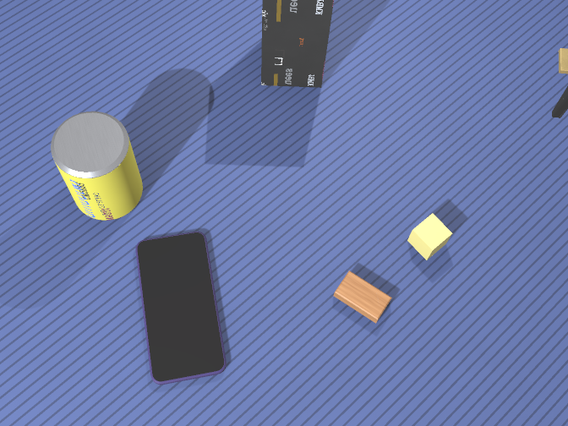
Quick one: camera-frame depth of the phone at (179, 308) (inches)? 31.0in.
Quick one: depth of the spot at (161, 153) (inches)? 34.2in.
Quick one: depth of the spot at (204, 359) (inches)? 30.2in.
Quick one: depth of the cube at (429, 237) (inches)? 31.7in.
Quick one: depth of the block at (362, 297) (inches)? 31.2in.
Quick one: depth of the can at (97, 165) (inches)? 29.0in.
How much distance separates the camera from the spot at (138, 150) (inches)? 34.2in.
